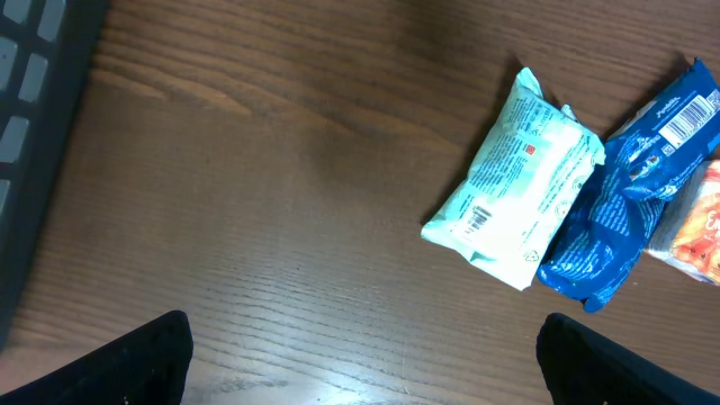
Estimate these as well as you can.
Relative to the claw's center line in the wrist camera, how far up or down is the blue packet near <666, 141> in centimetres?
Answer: up: 0.3 centimetres
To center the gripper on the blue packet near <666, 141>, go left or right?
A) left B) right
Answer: B
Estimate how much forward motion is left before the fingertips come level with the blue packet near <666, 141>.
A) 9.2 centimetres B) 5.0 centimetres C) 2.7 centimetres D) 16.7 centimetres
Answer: D
